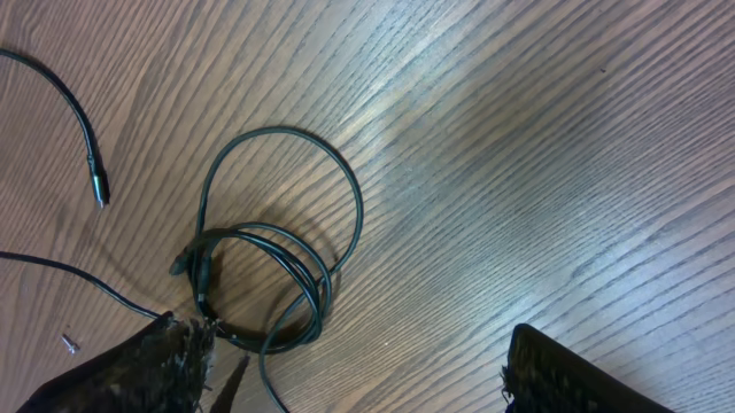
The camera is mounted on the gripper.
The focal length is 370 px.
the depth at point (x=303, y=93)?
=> 9.2 in
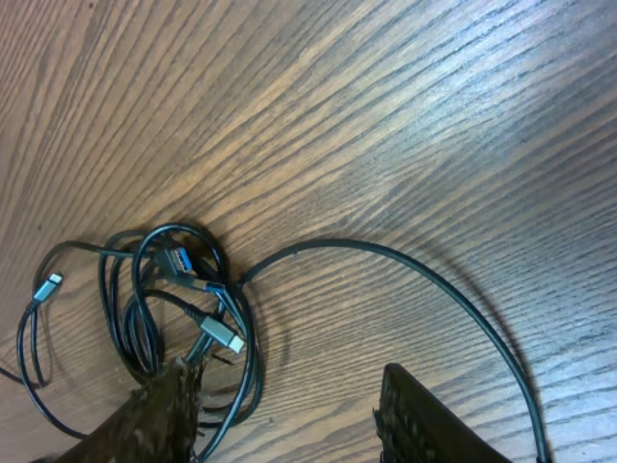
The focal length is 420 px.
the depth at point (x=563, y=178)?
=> 6.2 in
